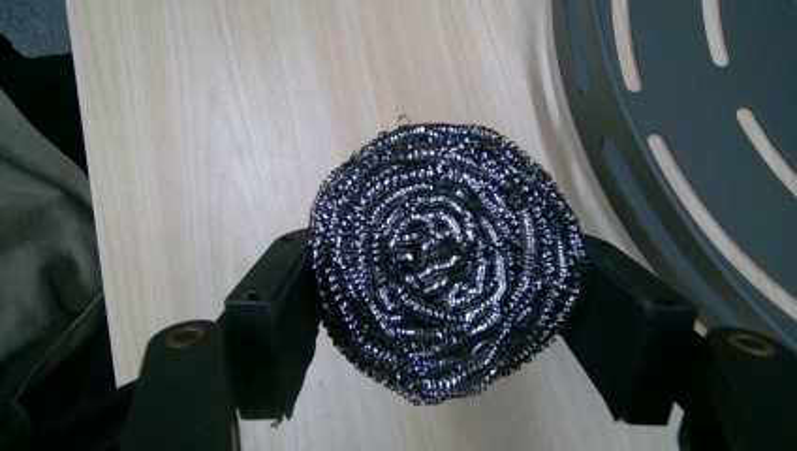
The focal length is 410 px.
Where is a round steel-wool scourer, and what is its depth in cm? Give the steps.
Location: (450, 254)
Edges: (327, 328), (556, 184)
Span in pixels = √((556 - 327)² + (328 - 184)²) = 271 px
Actual span ≈ 4.7 cm
Distance = focal length · actual span / span in pixels = 410 · 4.7 / 271 = 7.1 cm
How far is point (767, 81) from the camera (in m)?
0.181
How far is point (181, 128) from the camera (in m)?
0.201
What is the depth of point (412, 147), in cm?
7.0
